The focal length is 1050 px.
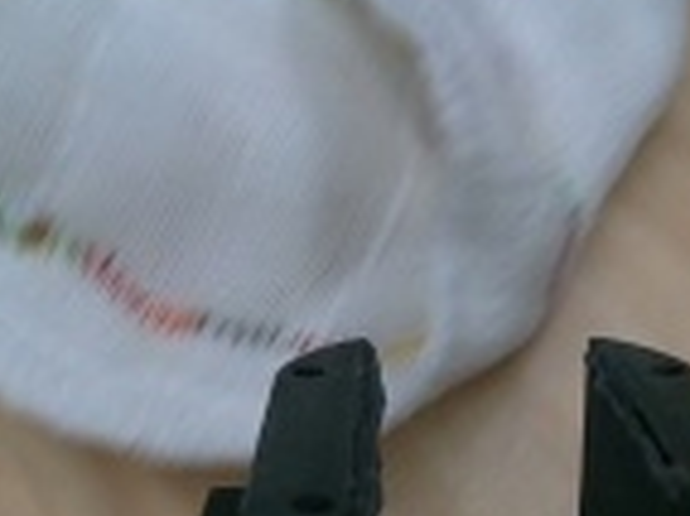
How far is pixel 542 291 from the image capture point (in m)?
0.16

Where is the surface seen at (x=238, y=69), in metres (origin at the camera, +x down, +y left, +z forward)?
(-0.028, 0.016, 0.163)

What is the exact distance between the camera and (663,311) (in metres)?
0.17

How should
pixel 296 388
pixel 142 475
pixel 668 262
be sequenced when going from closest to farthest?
pixel 296 388
pixel 142 475
pixel 668 262

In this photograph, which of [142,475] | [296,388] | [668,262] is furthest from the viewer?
[668,262]

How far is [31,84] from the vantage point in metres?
0.16

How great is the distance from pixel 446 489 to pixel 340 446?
0.232ft

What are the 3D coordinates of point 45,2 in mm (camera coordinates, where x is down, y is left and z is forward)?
(-39, 45, 166)

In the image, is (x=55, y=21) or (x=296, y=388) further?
(x=55, y=21)

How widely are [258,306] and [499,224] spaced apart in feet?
0.12

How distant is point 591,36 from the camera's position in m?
0.18

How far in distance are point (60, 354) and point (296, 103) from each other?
0.169 ft

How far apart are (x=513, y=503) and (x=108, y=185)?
0.251 ft

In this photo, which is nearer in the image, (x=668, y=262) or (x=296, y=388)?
(x=296, y=388)

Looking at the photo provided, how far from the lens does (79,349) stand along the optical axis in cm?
15.6

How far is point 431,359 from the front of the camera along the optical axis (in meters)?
0.15

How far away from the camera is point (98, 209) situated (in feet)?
0.53

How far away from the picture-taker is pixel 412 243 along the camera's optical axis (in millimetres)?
162

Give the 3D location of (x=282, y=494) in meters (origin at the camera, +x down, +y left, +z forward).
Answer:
(0.017, 0.004, 0.075)

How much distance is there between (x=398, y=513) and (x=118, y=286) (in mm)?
54

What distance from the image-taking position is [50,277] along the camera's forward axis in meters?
0.16

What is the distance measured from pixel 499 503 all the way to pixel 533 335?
2.8cm
